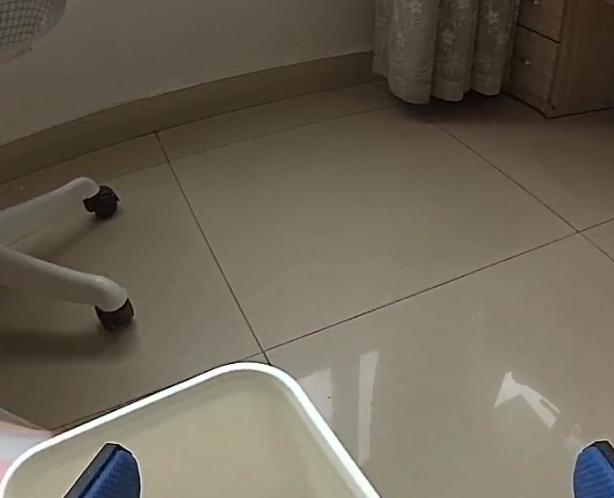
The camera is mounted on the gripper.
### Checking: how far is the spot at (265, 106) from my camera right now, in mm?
It's 1337 millimeters away.

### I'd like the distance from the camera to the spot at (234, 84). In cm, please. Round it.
130 centimeters.

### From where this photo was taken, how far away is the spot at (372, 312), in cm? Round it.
Looks like 78 centimeters.

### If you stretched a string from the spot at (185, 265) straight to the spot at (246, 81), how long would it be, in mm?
~619 millimeters

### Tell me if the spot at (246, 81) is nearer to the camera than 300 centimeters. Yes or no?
Yes.

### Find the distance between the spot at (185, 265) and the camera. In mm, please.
I'd estimate 879 millimeters.

